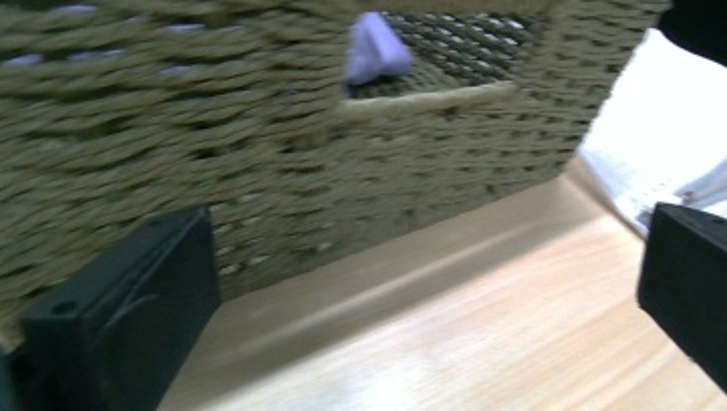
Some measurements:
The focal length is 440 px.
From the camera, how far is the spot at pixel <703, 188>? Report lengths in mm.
267 mm.

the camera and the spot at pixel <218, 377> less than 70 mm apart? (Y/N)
N.

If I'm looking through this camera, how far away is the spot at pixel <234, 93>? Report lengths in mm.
110 mm.

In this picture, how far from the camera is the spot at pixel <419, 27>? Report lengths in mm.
324 mm.

